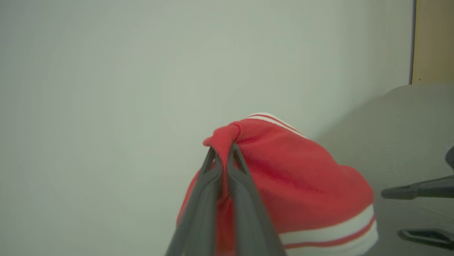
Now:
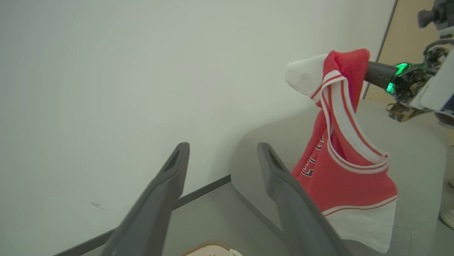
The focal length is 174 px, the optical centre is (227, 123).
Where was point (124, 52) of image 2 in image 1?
[174, 110]
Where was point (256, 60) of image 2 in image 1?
[291, 80]
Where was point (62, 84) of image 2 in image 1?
[129, 152]
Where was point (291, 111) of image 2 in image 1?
[340, 118]
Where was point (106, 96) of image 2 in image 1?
[166, 153]
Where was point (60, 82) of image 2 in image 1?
[128, 151]
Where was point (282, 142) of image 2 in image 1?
[347, 160]
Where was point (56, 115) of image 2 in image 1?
[128, 180]
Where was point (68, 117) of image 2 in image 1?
[138, 180]
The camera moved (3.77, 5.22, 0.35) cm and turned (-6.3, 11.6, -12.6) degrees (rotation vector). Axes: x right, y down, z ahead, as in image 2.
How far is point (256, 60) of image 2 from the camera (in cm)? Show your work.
Match in image 1: (291, 80)
Lens distortion: small
Without the rotation = (291, 80) rotated by (6.3, -11.6, 12.6) degrees = (264, 73)
Parallax in y = 73 - 60 = 13 px
Pixels from centre = 73 - 123 = -50 px
Depth = (focal length * move down - pixels from centre * move ahead) / parallax = (174 * 5.22 - (-50) * 0.35) / 13 = (908.28 - (-17.5)) / 13 = 925.78 / 13 = 71.2 cm
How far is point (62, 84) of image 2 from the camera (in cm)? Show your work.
Match in image 1: (129, 152)
Lens distortion: too large to triangulate
Depth ~ 37.0 cm
